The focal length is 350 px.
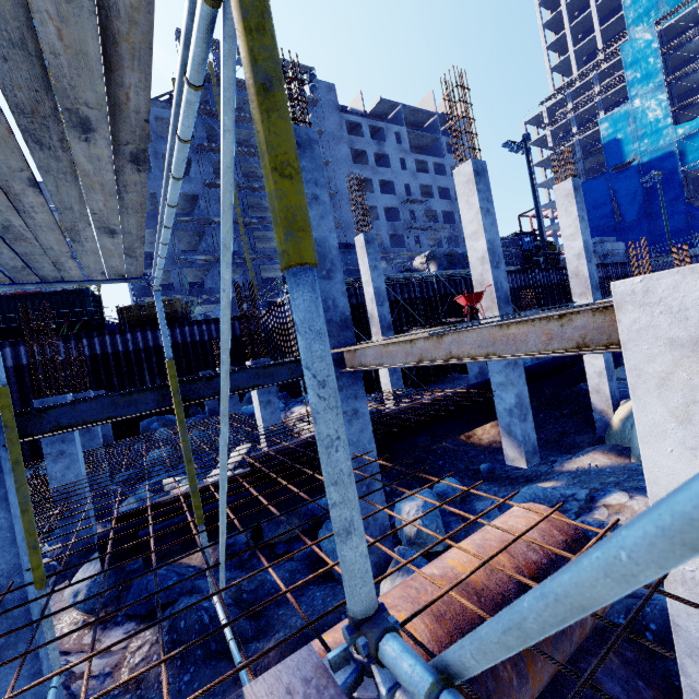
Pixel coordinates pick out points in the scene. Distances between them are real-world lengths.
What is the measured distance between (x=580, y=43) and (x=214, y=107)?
67.4 metres

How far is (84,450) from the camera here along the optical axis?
12.2 meters

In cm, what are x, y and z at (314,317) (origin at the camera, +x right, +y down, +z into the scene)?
(-8, -7, 81)

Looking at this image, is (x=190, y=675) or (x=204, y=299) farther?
(x=204, y=299)

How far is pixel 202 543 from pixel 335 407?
4425 millimetres

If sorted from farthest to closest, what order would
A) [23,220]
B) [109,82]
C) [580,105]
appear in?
[580,105] > [23,220] > [109,82]

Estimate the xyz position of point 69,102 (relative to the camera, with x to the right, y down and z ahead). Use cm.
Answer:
(-119, -105, 149)

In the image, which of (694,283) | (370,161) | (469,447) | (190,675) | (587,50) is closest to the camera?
(694,283)

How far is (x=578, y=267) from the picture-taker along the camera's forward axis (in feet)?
38.4

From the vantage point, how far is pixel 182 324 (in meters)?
21.1

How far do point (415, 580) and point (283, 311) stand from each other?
17737mm

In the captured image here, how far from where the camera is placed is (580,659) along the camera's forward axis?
3.42 metres

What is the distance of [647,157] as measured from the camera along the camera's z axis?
49656 millimetres

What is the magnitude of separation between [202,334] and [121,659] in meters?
17.8

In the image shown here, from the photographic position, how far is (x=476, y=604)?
3.05 meters

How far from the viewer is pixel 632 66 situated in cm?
4938

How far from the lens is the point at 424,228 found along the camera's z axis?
5362 cm

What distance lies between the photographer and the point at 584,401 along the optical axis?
1423 cm

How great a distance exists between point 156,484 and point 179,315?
1226cm

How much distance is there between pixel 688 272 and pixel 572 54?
3333 inches

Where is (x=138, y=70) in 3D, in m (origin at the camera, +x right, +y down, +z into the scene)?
(-0.87, -1.15, 1.44)

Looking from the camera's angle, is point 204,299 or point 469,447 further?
point 204,299
